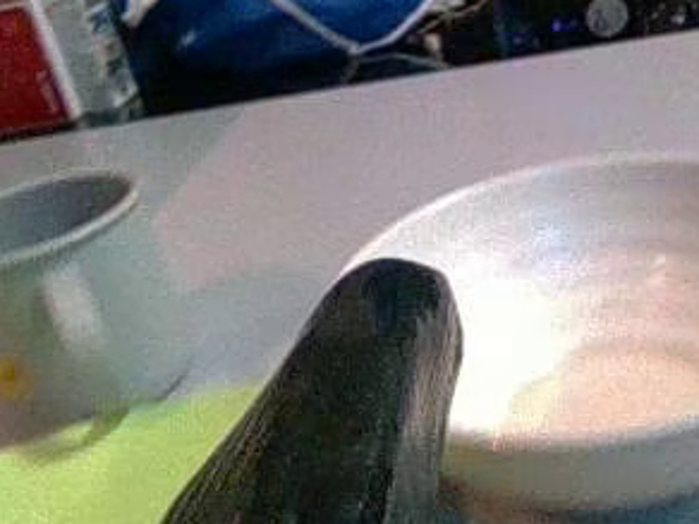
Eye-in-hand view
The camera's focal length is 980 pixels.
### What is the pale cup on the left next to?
It is next to a bright yellow-green area on the table.

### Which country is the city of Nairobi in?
Kenya

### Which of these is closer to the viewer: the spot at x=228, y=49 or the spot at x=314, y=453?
The spot at x=314, y=453

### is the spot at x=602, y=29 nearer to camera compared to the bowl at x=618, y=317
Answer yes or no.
No

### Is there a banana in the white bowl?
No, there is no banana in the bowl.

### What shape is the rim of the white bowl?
Round

